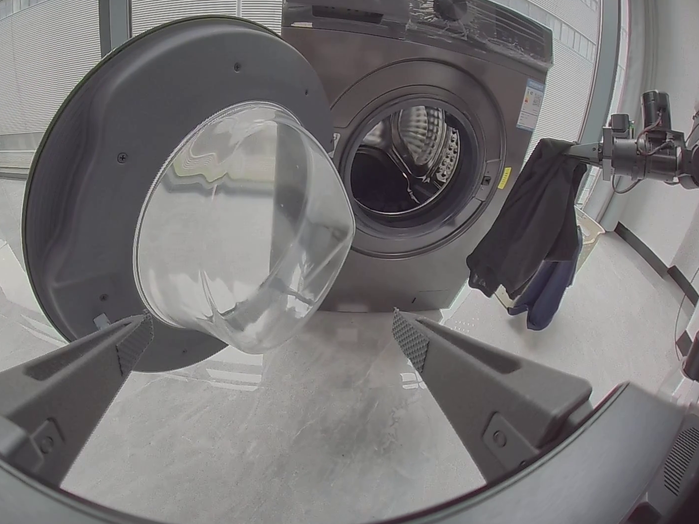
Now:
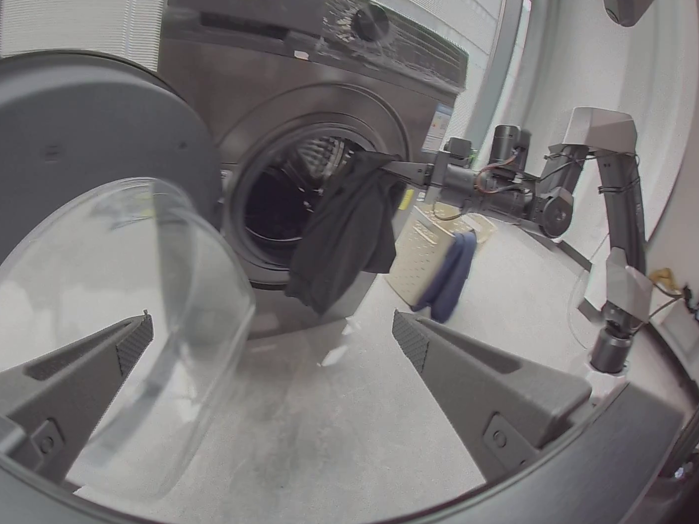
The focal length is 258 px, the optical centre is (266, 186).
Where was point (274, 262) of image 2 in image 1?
[376, 229]
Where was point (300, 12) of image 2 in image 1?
[390, 0]
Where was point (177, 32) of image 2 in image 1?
[296, 22]
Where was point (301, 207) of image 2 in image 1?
[404, 191]
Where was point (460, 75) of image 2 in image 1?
[546, 50]
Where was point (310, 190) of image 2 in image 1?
[413, 176]
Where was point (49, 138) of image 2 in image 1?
[235, 60]
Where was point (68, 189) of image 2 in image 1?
[239, 95]
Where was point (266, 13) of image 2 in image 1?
[363, 3]
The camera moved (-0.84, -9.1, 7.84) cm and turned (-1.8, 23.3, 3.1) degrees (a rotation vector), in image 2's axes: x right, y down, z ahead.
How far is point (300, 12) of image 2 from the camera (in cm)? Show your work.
In image 1: (390, 0)
Lens distortion: too large to triangulate
Depth by eye ≈ 30.1 cm
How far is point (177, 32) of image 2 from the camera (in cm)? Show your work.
In image 1: (296, 22)
Lens distortion: too large to triangulate
Depth by eye ≈ 28.0 cm
